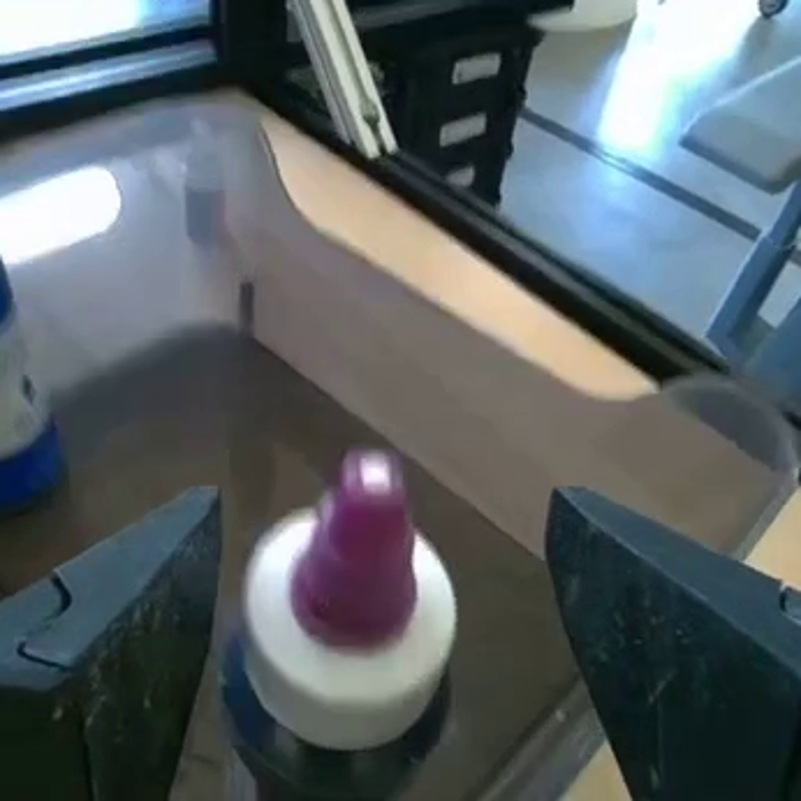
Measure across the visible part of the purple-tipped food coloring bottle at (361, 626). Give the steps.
Physical size ≈ 2.7 cm
Edges: (244, 626), (454, 626)
Size in pixels = 454 − 244 = 210 px
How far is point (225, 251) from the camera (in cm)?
26.6
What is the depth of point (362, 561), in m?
0.085
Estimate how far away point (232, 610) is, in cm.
20.5
